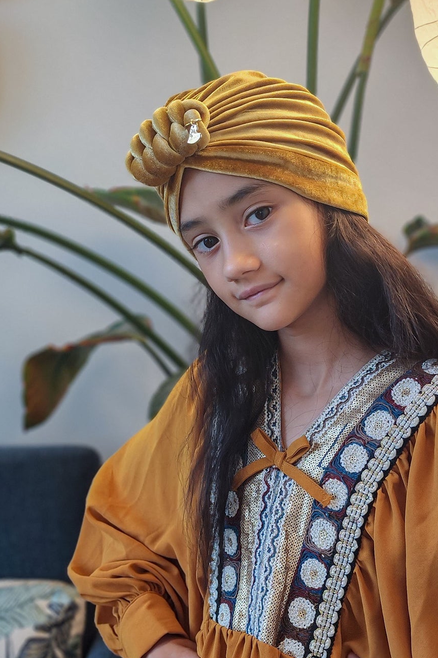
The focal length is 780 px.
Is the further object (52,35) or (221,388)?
(52,35)

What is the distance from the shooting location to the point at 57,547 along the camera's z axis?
1454mm

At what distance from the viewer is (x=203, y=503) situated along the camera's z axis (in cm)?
87

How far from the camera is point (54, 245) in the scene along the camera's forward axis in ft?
5.51

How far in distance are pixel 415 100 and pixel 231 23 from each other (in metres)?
0.40

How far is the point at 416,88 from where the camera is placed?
1.58m

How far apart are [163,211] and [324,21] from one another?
0.55 meters

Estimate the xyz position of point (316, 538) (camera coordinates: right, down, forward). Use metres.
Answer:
(0.10, 0.21, 0.77)

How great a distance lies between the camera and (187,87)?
1.64m

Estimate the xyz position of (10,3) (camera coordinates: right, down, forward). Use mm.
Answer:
(-420, -652, 1649)

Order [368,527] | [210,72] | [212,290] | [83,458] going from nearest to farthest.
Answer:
1. [368,527]
2. [212,290]
3. [210,72]
4. [83,458]

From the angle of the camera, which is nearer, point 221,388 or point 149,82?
point 221,388

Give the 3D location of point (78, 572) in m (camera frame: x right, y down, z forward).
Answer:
(-0.19, 0.33, 1.02)

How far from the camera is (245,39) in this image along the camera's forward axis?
1.61m

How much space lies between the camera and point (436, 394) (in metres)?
0.75

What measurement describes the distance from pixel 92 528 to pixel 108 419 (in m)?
0.67

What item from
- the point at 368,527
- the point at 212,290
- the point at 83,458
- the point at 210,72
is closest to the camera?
the point at 368,527

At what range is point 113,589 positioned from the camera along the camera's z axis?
0.96m

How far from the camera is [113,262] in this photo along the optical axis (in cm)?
167

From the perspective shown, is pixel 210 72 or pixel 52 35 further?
pixel 52 35

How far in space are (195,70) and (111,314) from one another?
52cm

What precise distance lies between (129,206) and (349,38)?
0.59 m

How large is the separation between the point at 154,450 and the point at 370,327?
330 mm
